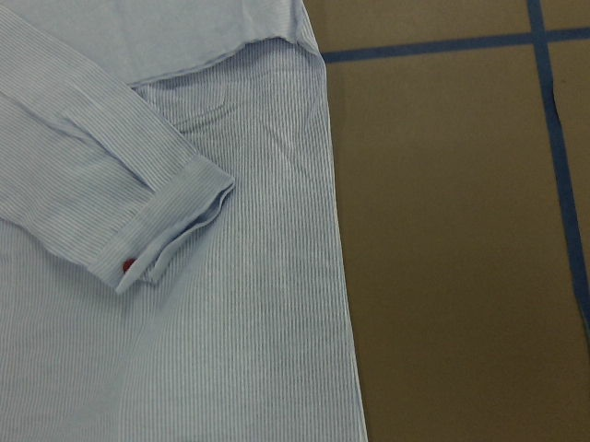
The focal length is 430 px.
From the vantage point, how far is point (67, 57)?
35.2 cm

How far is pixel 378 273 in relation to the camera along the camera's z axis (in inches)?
11.66

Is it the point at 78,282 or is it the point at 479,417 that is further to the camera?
the point at 78,282

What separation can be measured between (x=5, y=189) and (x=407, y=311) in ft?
1.025

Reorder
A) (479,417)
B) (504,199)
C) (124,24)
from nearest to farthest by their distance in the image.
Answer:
(479,417) → (504,199) → (124,24)

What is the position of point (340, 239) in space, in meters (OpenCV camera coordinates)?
(0.032, 0.014, 0.303)

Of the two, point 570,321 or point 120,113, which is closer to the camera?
point 570,321

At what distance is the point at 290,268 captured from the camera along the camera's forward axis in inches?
11.93

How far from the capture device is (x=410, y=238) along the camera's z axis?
0.298 metres

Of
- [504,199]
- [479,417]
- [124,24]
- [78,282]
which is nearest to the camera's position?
[479,417]

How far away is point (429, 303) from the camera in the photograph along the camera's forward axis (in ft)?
0.946

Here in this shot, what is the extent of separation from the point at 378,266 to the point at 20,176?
0.279 metres

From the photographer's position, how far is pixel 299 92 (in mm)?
326

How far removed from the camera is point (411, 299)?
11.42 inches

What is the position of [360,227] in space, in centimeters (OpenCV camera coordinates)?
(4.6, 0.6, 30.4)

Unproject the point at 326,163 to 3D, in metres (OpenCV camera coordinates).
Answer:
(0.023, -0.041, 0.314)

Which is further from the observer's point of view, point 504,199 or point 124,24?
point 124,24

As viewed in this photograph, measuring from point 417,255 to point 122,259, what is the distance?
0.676 feet

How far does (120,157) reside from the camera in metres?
0.319

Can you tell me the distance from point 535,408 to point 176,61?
356 mm

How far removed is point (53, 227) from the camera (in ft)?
1.022

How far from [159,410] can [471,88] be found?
1.033 feet

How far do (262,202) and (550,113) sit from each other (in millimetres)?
217
